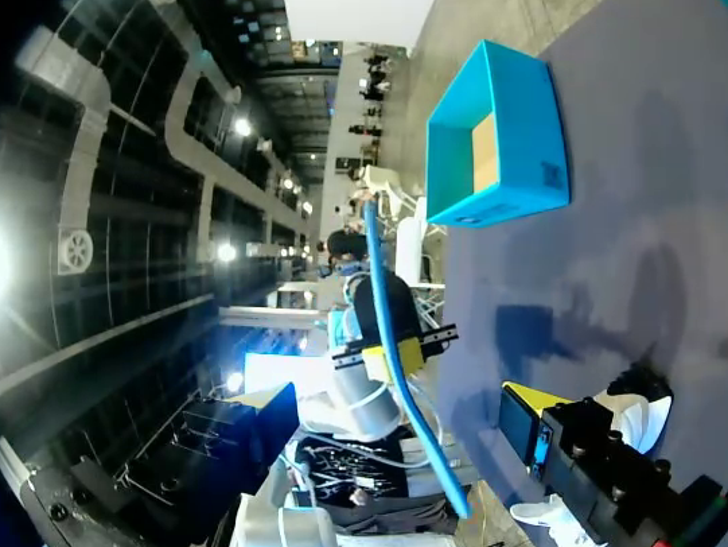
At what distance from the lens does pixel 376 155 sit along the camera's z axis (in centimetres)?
698.5

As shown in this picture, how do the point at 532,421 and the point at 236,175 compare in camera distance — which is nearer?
the point at 532,421

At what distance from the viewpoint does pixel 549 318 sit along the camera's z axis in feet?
1.315

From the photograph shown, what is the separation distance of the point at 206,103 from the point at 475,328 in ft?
23.755

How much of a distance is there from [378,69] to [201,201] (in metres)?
5.332

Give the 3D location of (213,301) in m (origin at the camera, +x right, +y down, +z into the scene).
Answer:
(-3.838, 0.652, 6.434)

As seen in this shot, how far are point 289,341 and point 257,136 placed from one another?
579.3 centimetres

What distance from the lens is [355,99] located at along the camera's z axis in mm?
6454

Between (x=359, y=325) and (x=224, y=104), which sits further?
(x=224, y=104)

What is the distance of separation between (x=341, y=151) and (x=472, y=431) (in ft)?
24.414

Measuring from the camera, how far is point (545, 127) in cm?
34.4

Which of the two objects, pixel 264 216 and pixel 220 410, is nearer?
pixel 220 410

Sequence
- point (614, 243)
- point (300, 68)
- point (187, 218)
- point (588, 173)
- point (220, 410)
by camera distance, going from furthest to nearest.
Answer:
point (300, 68)
point (187, 218)
point (588, 173)
point (614, 243)
point (220, 410)

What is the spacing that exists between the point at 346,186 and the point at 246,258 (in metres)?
3.356

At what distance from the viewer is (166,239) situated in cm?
483.2

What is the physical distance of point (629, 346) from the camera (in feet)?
0.741

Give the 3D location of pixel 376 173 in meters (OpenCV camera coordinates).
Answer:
(0.108, -1.049, 2.838)

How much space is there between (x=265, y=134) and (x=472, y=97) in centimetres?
848.0

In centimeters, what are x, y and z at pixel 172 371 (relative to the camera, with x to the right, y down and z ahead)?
(-424.3, 202.5, 488.5)

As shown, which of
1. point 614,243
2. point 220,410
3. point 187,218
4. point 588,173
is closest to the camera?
point 220,410

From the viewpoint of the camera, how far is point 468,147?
699mm

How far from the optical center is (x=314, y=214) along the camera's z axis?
7.934 metres

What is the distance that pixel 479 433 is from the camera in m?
0.604
